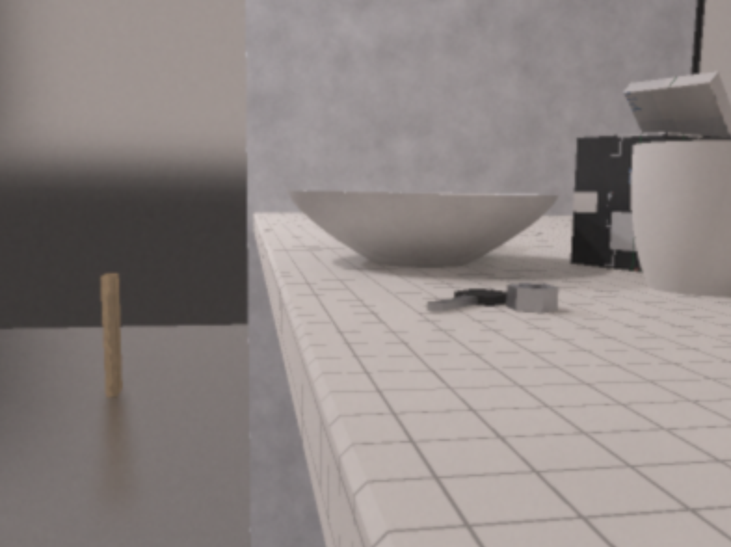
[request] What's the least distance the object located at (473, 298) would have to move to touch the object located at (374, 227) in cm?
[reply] 7.0
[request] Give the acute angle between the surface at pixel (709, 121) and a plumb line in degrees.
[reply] 41
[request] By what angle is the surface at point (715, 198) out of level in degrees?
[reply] 86
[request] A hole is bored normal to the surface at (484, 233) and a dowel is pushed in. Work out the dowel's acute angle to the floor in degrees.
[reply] 53
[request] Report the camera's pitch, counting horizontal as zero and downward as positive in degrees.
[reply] 7
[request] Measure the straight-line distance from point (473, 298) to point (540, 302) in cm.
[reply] 2.5
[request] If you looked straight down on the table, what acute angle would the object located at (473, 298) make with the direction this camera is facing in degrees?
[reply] 41
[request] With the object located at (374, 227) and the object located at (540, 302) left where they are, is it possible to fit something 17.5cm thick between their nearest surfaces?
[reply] Nope
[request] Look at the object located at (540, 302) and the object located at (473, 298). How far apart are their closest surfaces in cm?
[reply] 0.4
